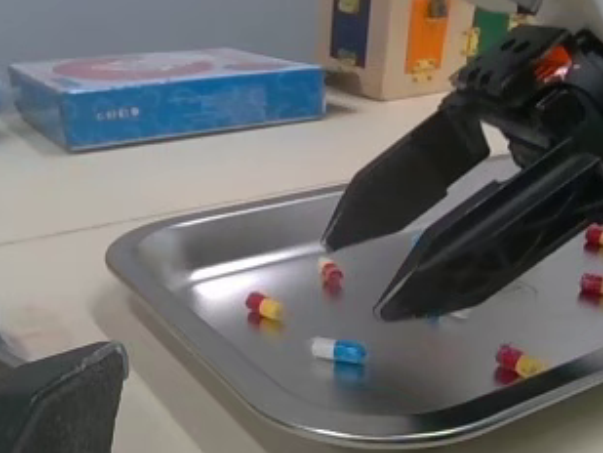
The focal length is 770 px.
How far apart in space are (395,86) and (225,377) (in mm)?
575

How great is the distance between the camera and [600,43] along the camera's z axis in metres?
0.23

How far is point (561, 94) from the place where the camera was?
22.5cm

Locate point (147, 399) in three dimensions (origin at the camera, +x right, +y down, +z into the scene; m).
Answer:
(-0.054, 0.061, 0.268)

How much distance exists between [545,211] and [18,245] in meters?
0.30

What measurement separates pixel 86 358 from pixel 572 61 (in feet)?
0.60

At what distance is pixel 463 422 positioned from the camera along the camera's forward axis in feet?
0.66

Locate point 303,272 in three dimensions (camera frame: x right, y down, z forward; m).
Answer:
(0.001, 0.022, 0.367)

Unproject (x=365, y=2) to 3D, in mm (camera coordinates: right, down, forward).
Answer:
(62, -213, 760)

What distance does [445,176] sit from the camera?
280 millimetres

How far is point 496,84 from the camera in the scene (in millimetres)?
235

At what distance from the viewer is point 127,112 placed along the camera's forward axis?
616 mm

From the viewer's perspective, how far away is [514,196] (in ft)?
0.73

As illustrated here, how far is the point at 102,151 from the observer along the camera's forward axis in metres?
0.61

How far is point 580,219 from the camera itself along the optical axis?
0.22m

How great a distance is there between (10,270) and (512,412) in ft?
0.90

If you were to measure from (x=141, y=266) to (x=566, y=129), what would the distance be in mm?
178
